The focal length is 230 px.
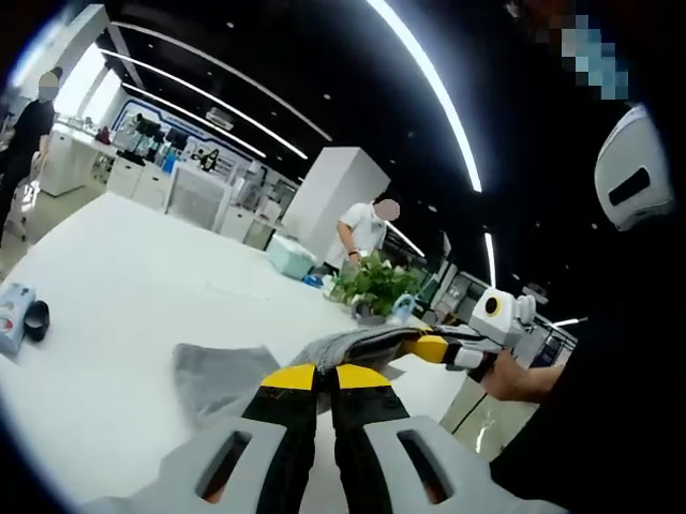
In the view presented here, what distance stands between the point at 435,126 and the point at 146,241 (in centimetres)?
288.7

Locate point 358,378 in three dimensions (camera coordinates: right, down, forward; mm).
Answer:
(11, 51, 88)

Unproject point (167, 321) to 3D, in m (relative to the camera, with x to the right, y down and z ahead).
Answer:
(-0.296, 0.111, 0.319)

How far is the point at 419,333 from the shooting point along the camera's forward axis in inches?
9.09

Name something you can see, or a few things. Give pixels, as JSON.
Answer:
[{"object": "white table", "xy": [118, 289]}]

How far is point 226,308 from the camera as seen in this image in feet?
1.618

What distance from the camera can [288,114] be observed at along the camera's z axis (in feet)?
11.728

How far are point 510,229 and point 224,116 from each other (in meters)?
7.112

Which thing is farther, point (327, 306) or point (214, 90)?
point (214, 90)

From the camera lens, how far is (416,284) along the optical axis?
1.026 meters

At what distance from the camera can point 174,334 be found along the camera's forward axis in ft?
0.992

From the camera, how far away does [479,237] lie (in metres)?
4.066

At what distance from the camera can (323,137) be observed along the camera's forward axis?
13.131 feet

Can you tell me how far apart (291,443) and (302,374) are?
4.4cm

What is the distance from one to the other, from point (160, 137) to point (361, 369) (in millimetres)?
6018

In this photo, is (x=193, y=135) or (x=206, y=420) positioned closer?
(x=206, y=420)

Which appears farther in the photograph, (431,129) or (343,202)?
(343,202)

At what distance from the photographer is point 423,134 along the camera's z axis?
2436 millimetres
